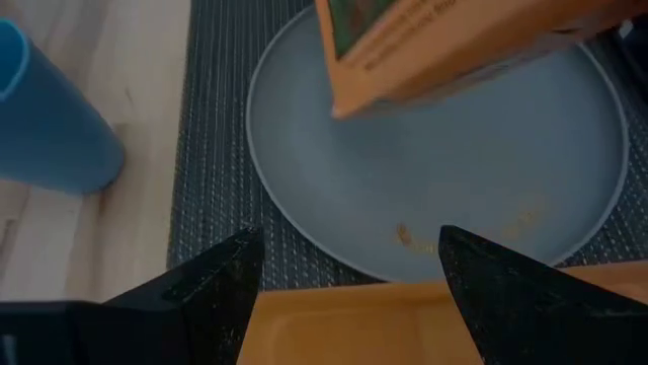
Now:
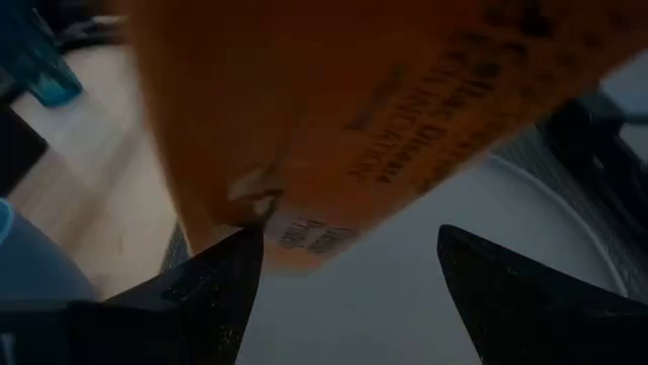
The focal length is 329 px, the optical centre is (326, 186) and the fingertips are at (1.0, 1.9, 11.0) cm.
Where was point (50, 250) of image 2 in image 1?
[73, 90]
